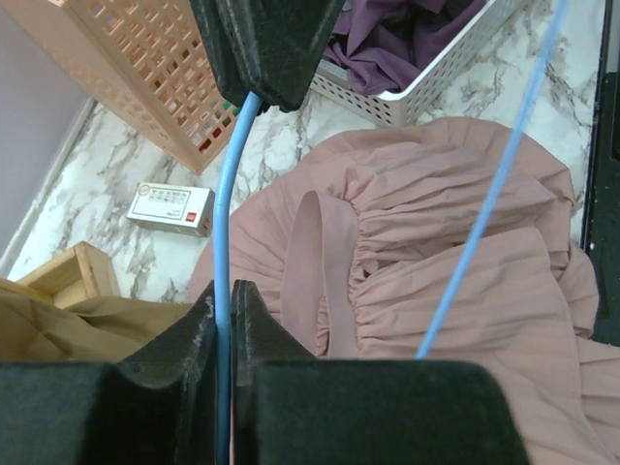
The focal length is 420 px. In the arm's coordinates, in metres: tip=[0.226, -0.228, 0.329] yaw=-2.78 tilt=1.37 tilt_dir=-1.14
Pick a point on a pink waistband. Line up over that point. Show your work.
Pink waistband: pixel (325, 228)
Spot straight below the gripper: (356, 395)
Error right in the image ≈ 0.004 m
Error up in the image ≈ 0.126 m
Image right, in the arm's axes = (cos(yaw), sin(yaw)) = (cos(-2.78), sin(-2.78)) = (-0.935, -0.354)
Image up, in the arm's axes = (-sin(yaw), cos(yaw)) = (0.354, -0.935)
Move = error right × image right + error up × image up = 0.004 × (-0.935, -0.354) + 0.126 × (0.354, -0.935) = (0.041, -0.119) m
Goal = tip + move = (0.226, -0.228) + (0.041, -0.119) = (0.267, -0.347) m
Length of the move = √(0.041² + (-0.119)²) = 0.126 m
Lined up before moving (within 0.02 m)? 0.126 ≥ 0.02, so no
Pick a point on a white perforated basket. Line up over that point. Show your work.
White perforated basket: pixel (389, 108)
Spot straight below the gripper: (356, 395)
Error right in the image ≈ 0.082 m
Error up in the image ≈ 0.289 m
Image right, in the arm's axes = (cos(yaw), sin(yaw)) = (cos(-2.78), sin(-2.78)) = (-0.935, -0.354)
Image up, in the arm's axes = (-sin(yaw), cos(yaw)) = (0.354, -0.935)
Move = error right × image right + error up × image up = 0.082 × (-0.935, -0.354) + 0.289 × (0.354, -0.935) = (0.026, -0.299) m
Goal = tip + move = (0.226, -0.228) + (0.026, -0.299) = (0.252, -0.527) m
Length of the move = √(0.026² + (-0.299)²) = 0.300 m
Lined up before moving (within 0.02 m)? 0.300 ≥ 0.02, so no
